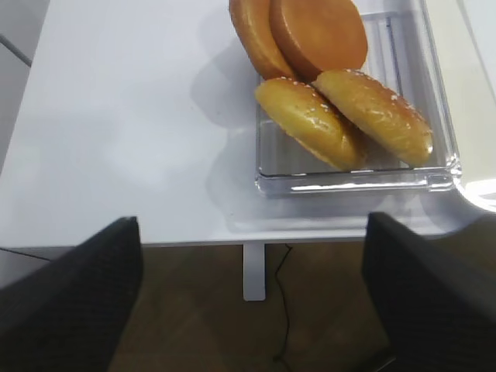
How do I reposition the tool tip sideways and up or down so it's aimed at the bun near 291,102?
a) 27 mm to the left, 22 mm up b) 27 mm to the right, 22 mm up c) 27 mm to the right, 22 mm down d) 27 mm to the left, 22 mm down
b
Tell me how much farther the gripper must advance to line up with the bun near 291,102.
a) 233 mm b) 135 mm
b
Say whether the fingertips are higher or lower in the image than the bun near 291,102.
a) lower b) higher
a
